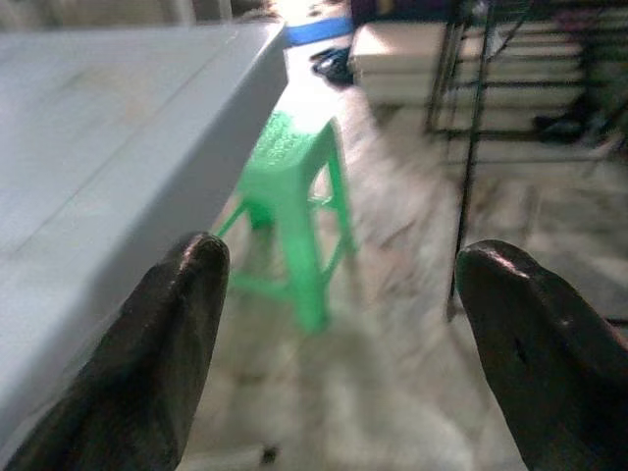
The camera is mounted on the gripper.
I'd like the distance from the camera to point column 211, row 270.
around 8.7 cm
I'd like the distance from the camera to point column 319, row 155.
around 78.6 cm
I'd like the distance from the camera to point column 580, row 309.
around 6.7 cm
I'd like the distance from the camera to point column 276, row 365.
around 87.2 cm
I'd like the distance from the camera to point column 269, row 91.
around 29.9 cm
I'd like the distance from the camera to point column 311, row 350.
around 89.1 cm
